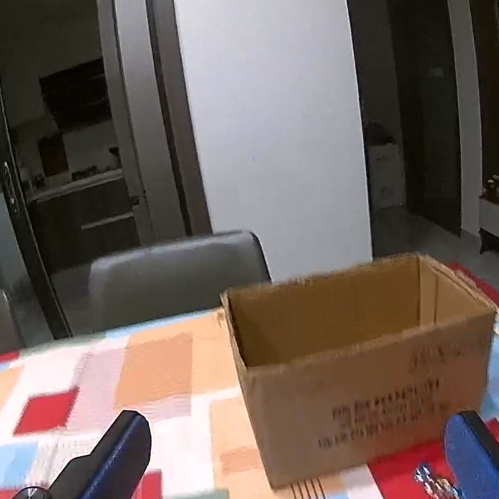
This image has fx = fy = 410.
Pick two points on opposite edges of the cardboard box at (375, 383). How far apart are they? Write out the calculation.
Real size ~ 20.0 cm
Edges: (350, 269), (391, 452)
Size in the image = sqrt((391 - 350)**2 + (452 - 269)**2) = 188 px
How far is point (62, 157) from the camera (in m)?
3.157
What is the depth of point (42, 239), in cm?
302.0
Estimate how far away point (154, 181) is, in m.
1.485
